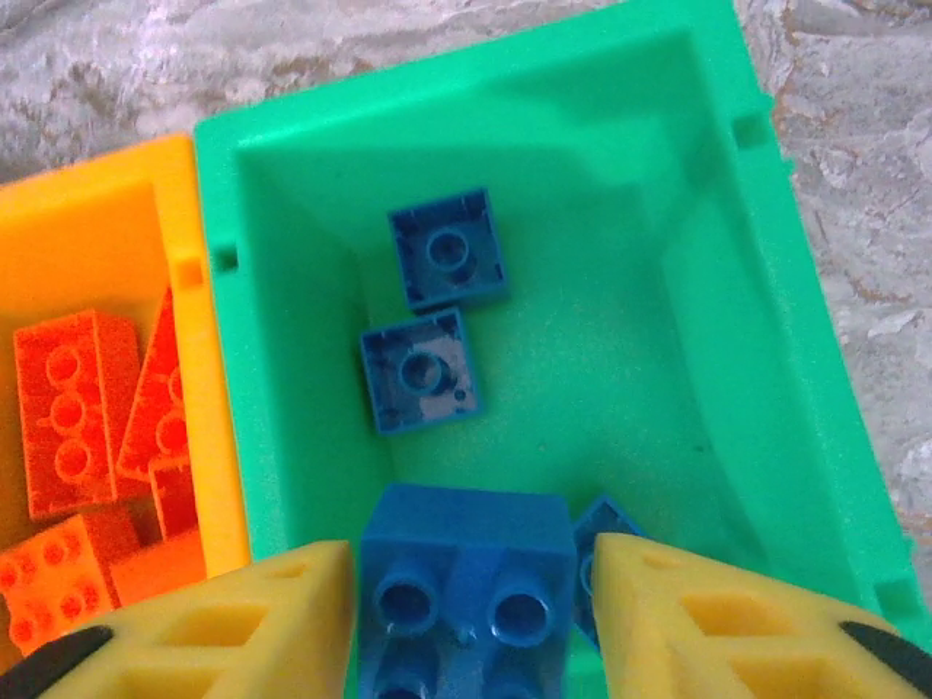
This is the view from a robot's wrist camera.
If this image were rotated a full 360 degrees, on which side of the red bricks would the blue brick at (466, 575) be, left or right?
right
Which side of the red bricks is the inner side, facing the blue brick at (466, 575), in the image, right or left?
right
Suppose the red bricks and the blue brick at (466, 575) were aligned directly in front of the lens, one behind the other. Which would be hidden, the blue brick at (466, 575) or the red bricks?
the red bricks
